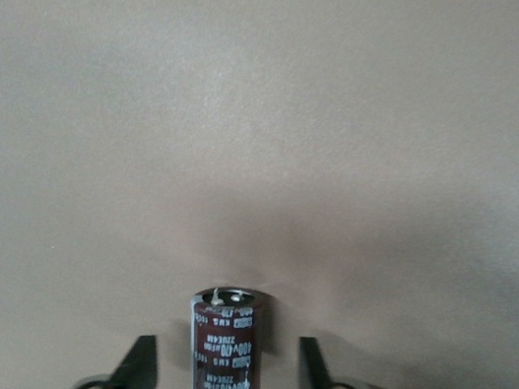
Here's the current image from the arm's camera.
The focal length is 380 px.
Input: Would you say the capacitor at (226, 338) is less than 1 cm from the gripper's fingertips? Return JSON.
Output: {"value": false}
